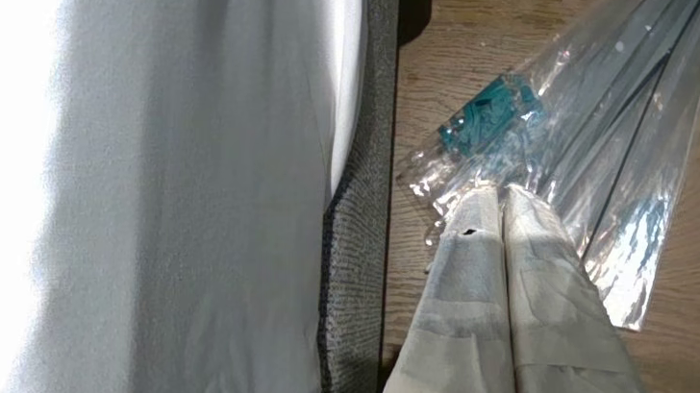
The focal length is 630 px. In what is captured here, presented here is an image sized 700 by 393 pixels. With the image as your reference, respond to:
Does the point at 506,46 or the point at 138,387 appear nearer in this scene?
the point at 138,387

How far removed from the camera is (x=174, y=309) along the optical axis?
0.18m

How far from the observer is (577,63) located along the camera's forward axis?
25.39 inches

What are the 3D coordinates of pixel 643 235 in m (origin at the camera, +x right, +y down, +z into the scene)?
(0.306, 0.040, 0.623)

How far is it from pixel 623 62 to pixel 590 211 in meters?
0.16

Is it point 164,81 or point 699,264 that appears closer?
point 164,81

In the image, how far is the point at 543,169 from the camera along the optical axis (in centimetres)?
62.7

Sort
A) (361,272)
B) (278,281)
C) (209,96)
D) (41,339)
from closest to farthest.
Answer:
(41,339)
(209,96)
(278,281)
(361,272)

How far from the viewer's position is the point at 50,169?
0.472 feet

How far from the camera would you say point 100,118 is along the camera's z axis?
15.1 cm

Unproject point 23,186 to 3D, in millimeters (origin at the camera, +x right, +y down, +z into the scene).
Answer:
(-67, -2, 141)

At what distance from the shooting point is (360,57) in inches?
12.33

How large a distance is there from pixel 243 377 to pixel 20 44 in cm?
13.3

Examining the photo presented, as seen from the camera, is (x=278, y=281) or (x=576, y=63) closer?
(x=278, y=281)

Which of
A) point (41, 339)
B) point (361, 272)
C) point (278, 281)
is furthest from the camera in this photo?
point (361, 272)

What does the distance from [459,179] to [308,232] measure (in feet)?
1.23

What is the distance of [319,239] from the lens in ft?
1.04

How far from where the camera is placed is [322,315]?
0.34 m

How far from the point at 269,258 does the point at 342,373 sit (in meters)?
0.15

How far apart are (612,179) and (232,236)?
51.9 centimetres

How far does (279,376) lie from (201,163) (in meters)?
0.12

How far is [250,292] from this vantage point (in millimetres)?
229

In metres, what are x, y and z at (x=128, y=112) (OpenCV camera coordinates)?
(-0.051, -0.019, 0.158)
